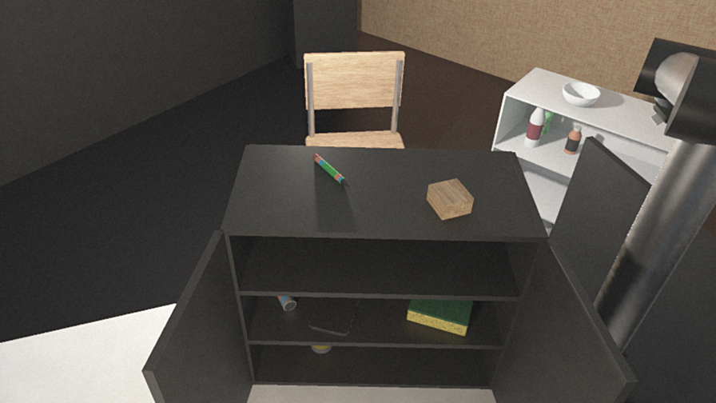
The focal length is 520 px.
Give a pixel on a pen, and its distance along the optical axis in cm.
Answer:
[330,169], 87.7 cm

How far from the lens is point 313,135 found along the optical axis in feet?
7.80

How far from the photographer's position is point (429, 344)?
955mm

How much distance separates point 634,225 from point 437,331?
0.39 m

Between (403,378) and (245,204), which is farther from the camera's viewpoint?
(403,378)

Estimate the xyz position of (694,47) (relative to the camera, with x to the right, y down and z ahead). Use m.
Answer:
(0.577, -0.264, 0.896)

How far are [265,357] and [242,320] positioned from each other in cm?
20.6

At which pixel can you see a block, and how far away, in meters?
(450,198), 0.796 meters

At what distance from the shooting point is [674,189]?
0.67 metres

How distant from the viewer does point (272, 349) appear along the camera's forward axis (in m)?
1.10

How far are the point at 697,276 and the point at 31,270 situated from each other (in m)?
2.50

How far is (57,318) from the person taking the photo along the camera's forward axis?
213.4 cm

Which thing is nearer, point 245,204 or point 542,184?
point 245,204

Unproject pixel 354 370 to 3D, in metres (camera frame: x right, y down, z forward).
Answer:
(-0.007, 0.345, 1.064)

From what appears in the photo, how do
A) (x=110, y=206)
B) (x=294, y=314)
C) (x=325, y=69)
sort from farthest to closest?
1. (x=110, y=206)
2. (x=325, y=69)
3. (x=294, y=314)

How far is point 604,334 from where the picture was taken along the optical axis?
2.124 feet

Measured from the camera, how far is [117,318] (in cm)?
116.0

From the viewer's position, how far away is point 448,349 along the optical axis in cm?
110.8

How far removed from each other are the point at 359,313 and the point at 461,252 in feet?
0.75

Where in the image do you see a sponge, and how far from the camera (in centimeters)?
(441, 313), 96.5 centimeters
